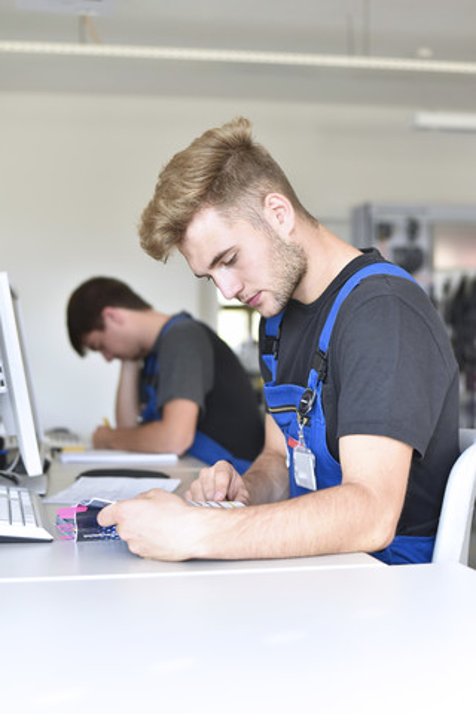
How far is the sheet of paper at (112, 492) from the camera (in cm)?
200.0
